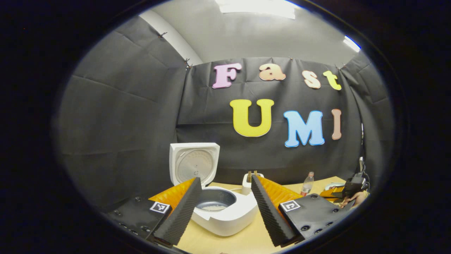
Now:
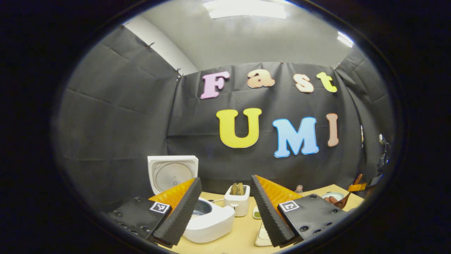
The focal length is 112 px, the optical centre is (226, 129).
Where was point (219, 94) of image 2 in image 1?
[232, 84]
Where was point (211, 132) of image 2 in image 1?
[224, 121]
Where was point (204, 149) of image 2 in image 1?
[216, 138]
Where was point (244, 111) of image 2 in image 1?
[257, 102]
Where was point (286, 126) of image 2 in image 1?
[296, 117]
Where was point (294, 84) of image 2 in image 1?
[302, 80]
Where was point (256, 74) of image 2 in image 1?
[268, 67]
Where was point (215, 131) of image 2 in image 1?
[228, 120]
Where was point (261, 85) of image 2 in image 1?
[272, 78]
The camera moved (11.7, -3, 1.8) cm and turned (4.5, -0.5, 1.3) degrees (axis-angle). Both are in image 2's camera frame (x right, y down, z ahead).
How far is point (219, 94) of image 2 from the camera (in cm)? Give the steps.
Match in image 1: (232, 84)
Lens distortion: too large to triangulate
Depth by eye ≈ 100.2 cm
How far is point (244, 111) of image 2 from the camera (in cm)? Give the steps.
Match in image 1: (257, 102)
Lens distortion: too large to triangulate
Depth by eye ≈ 86.8 cm
